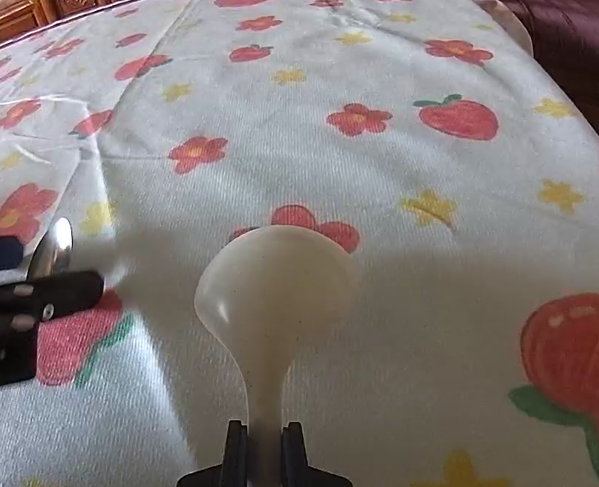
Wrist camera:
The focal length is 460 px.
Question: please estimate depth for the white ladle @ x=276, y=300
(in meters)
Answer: 0.136 m.

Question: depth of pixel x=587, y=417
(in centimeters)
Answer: 12.8 cm.

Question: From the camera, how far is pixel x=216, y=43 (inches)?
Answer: 14.9 in.

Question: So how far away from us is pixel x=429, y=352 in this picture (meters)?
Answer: 0.154 m.

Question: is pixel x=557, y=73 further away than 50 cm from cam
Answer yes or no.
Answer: Yes.

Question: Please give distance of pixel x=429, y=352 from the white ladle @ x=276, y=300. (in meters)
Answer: 0.060 m.

